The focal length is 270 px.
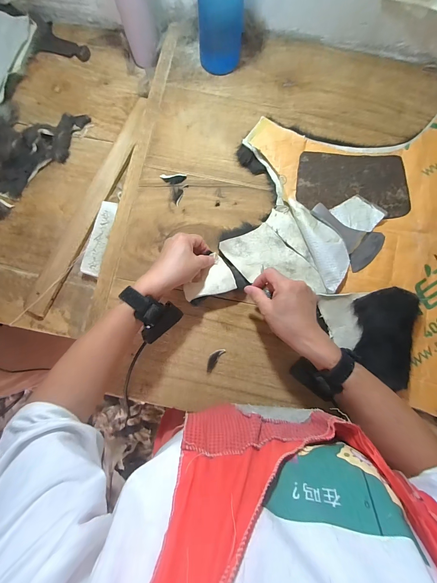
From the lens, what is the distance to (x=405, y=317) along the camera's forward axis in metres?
0.431

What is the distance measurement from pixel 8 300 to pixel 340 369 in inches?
23.90

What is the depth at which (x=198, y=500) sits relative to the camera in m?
0.220

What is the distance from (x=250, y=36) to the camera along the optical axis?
21.48 inches

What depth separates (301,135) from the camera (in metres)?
0.515

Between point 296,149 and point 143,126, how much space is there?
1.019ft

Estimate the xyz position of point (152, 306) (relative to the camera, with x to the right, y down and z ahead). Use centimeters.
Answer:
(-9.2, 2.1, 37.5)

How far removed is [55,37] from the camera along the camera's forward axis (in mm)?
632

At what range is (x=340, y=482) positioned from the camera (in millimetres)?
244

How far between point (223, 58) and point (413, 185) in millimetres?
447

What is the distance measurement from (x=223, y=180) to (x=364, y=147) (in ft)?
0.940

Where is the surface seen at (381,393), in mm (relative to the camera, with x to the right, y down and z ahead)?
(214, 134, 349)

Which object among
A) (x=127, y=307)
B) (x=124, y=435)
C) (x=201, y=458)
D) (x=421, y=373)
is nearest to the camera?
(x=201, y=458)

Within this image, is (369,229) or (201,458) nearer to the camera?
(201,458)

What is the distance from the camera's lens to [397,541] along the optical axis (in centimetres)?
19.8

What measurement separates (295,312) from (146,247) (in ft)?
0.988

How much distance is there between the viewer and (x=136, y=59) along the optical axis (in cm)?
59.3

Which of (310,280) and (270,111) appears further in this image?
(270,111)

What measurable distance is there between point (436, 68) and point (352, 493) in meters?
0.786

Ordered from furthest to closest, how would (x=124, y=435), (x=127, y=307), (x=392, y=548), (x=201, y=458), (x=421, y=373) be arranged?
(x=124, y=435) > (x=421, y=373) > (x=127, y=307) > (x=201, y=458) > (x=392, y=548)

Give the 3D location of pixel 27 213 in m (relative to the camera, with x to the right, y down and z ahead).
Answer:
(-0.396, -0.162, 0.553)

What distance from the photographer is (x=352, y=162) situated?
0.513 m

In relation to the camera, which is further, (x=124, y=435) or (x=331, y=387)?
(x=124, y=435)
